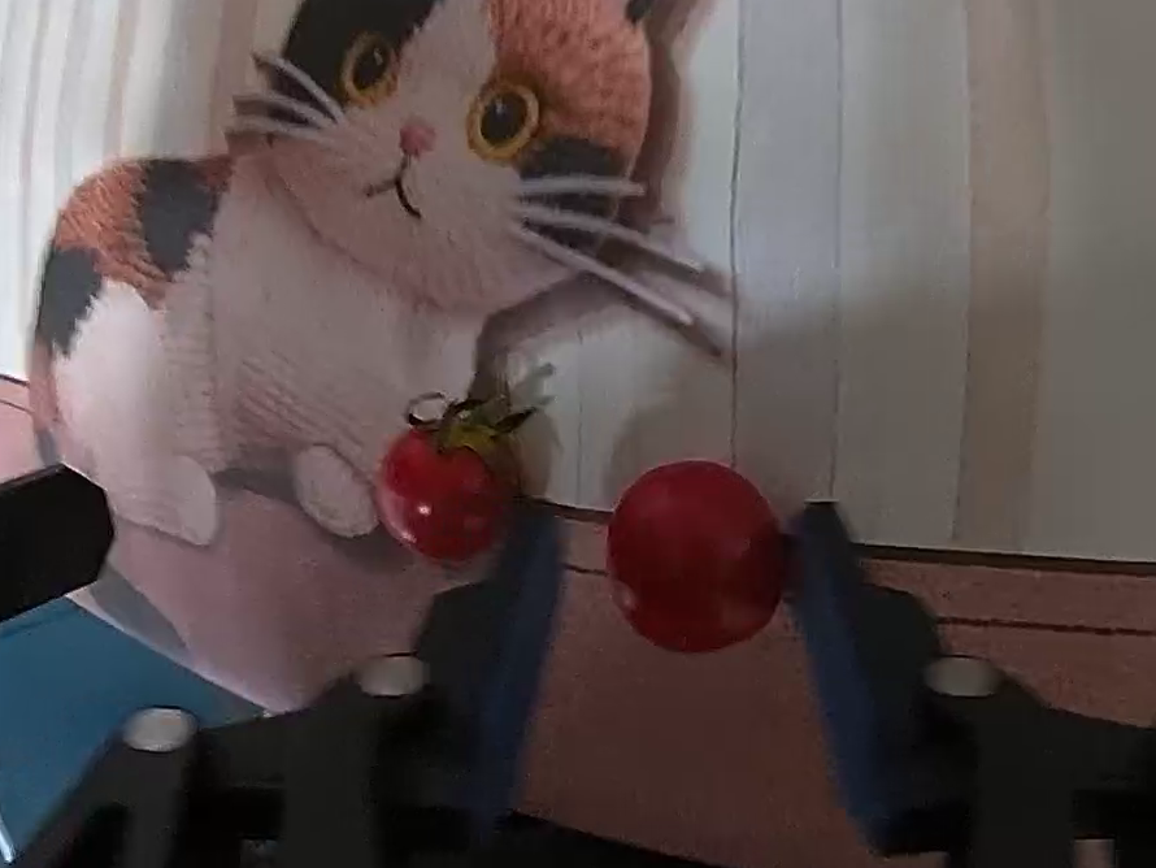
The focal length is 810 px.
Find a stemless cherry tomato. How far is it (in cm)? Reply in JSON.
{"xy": [696, 574], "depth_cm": 11.5}
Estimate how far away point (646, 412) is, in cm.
14.1
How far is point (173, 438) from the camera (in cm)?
19.6
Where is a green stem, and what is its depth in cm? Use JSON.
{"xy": [470, 429], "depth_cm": 14.8}
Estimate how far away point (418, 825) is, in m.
0.057
